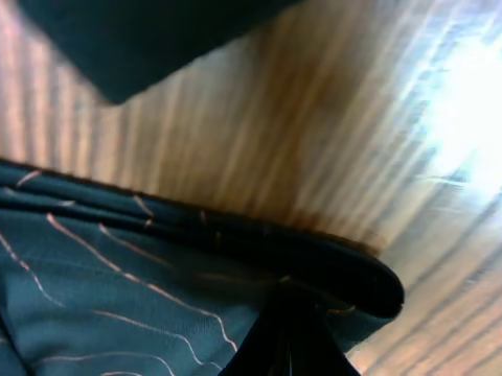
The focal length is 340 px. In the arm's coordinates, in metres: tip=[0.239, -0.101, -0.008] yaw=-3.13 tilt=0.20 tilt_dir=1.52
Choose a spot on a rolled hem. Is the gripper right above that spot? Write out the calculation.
Rolled hem: pixel (336, 273)
Going straight down, the gripper lands at: (289, 303)
Offset right in the image ~ 0.012 m
Offset up in the image ~ 0.016 m
Image right, in the arm's axes = (cos(yaw), sin(yaw)) = (cos(-3.13), sin(-3.13)) = (-1.000, -0.012)
Image up, in the arm's axes = (-sin(yaw), cos(yaw)) = (0.012, -1.000)
Move = offset right * image right + offset up * image up = 0.012 * (-1.000, -0.012) + 0.016 * (0.012, -1.000) = (-0.012, -0.016) m
Goal = tip + move = (0.239, -0.101) + (-0.012, -0.016) = (0.227, -0.117) m
Distance to move = sqrt((-0.012)**2 + (-0.016)**2) = 0.02000 m
Lined up (within 0.02 m)? 0.02000 >= 0.02, so no
